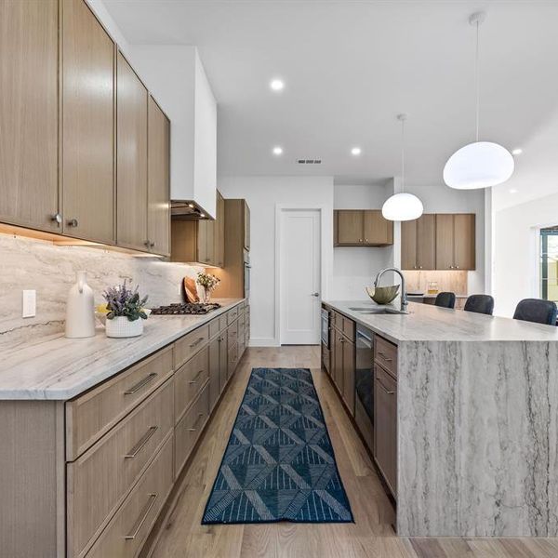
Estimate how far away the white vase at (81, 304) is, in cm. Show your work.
Endpoints: (80, 271), (80, 338)
Actual span ≈ 31.4 cm
Span in the image = 338 - 271 = 67 px
Focal length ≈ 360 px
Depth = focal length × actual span / span in the image = 360 × 31.4 / 67 = 168.7 cm
